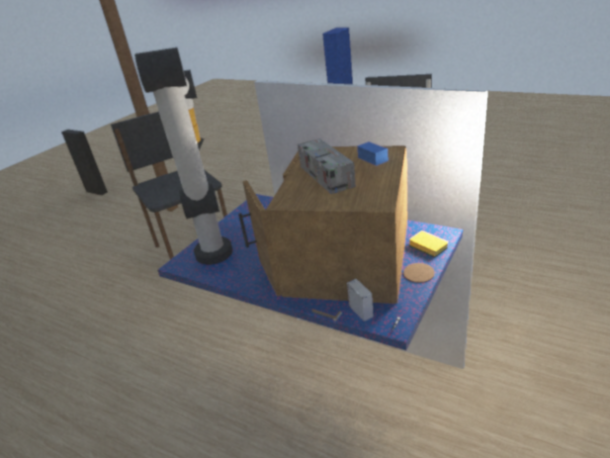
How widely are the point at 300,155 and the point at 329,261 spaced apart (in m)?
0.329

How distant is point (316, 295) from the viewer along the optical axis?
1285 millimetres

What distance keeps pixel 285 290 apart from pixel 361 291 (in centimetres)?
23.6

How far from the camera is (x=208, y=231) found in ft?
4.791

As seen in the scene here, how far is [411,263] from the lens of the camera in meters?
1.372

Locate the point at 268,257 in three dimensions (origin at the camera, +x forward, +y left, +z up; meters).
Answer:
(1.266, 0.098, -0.077)

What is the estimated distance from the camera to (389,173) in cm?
126.3

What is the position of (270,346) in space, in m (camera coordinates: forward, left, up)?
(2.270, 0.166, -0.566)

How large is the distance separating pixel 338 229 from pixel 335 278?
0.154 meters

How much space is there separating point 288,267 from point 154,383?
4.157 feet

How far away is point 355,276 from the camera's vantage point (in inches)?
47.93

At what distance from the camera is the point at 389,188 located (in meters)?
1.191

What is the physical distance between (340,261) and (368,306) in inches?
5.21

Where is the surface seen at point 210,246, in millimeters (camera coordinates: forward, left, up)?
(1488, 296, -56)

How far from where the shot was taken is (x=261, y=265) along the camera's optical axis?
1461 mm

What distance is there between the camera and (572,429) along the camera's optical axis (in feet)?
5.576

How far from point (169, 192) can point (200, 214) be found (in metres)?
1.465

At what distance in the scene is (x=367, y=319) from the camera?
119.6 centimetres
